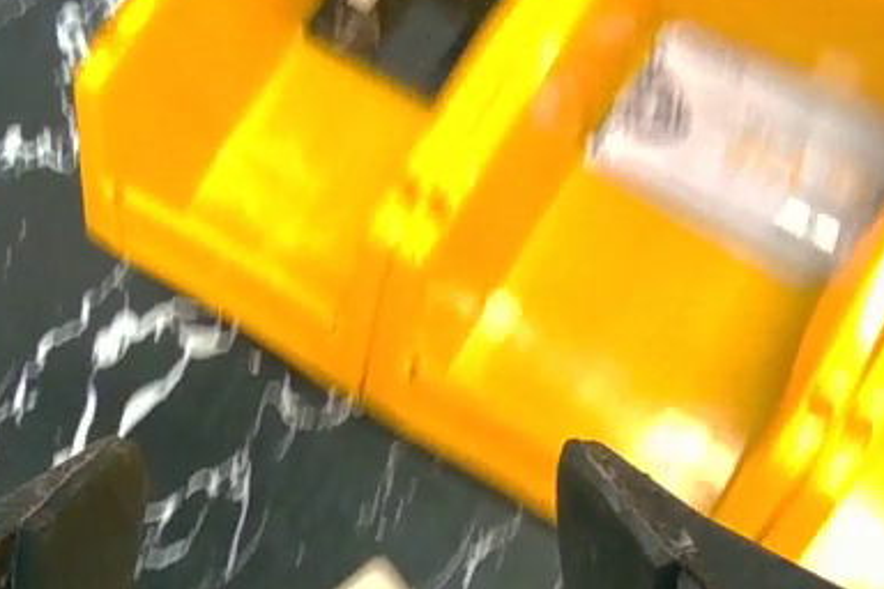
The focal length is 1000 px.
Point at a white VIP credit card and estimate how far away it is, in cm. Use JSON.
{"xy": [742, 143], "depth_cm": 33.0}
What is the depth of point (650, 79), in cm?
34.2
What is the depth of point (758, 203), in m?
0.325
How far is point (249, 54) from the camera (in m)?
0.365
